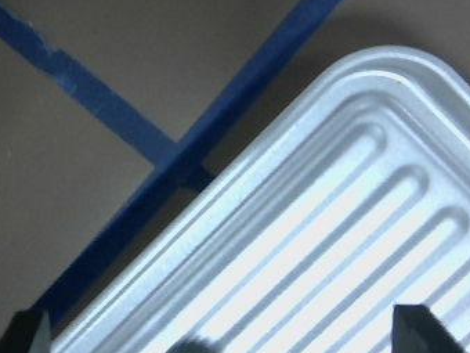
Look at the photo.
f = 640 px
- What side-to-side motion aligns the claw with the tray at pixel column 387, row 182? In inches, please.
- right: 2.2 in
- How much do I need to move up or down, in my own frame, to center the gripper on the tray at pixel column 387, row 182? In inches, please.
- up: 1.1 in
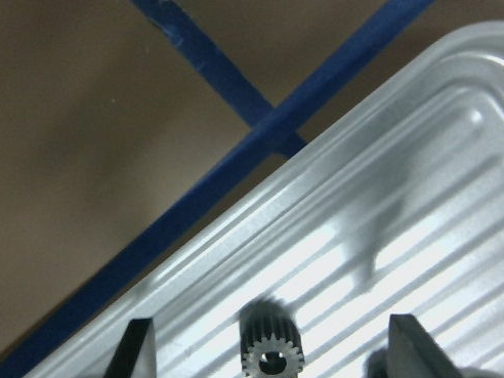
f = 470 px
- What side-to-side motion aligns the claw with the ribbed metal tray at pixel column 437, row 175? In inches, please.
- right: 2.1 in
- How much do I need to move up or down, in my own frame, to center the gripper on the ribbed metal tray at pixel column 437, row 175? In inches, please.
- up: 2.2 in
